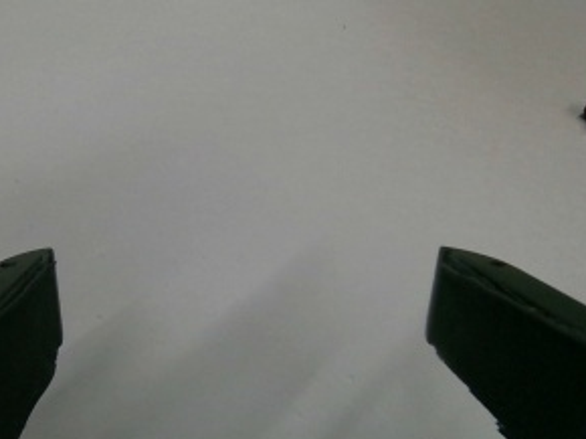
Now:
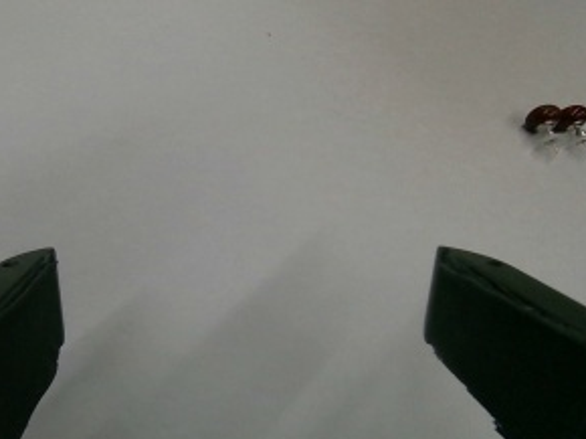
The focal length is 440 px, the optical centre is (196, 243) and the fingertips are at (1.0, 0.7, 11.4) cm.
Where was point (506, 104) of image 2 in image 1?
[564, 96]
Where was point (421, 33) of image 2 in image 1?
[481, 31]
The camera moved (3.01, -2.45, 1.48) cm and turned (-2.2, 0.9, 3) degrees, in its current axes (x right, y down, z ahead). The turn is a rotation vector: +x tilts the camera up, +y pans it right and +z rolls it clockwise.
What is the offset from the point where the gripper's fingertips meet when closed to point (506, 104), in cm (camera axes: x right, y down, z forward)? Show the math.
Same point in image 1: (564, 96)
Lens distortion: small
Without the rotation = (564, 96) rotated by (2.2, -0.9, -3) degrees = (549, 60)
Disparity in y = 60 - 104 = -44 px
Pixels from centre = 60 - 243 = -183 px
Depth = (focal length * move down - pixels from centre * move ahead) / disparity = (440 * (-2.45) - (-183) * 1.48) / (-44) = (-1078 - (-270.84)) / (-44) = -807.16 / (-44) = 18.3 cm
Right of the camera = (x - centre x) * depth / focal length = (506 - 196) * 18.3 / 440 = 12.9 cm
Down from the camera = (y - centre y) * depth / focal length = (104 - 243) * 18.3 / 440 = -5.8 cm
From the fingertips = (right, down, depth) - fingertips = (12.9, -5.8, 18.3) - (1.0, 0.7, 11.4) = (11.9, -6.5, 6.9) cm
Would closing now pinch that exact spot? no
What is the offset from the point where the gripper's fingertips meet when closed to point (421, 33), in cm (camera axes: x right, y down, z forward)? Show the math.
Same point in image 1: (481, 31)
Lens distortion: small
Without the rotation = (481, 31) rotated by (2.2, -0.9, -3) degrees = (465, -3)
Disparity in x = 465 - 421 = 44 px
Pixels from centre = 465 - 196 = 269 px
Depth = (focal length * move right - pixels from centre * move ahead) / disparity = (440 * 3.01 - 269 * 1.48) / 44 = (1324.4 - 398.12) / 44 = 926.28 / 44 = 21.1 cm
Right of the camera ~ 11.0 cm
Down from the camera ~ -10.1 cm
From the fingertips = (right, down, depth) - fingertips = (11.0, -10.1, 21.1) - (1.0, 0.7, 11.4) = (10.0, -10.8, 9.7) cm
Would closing now pinch that exact spot? no
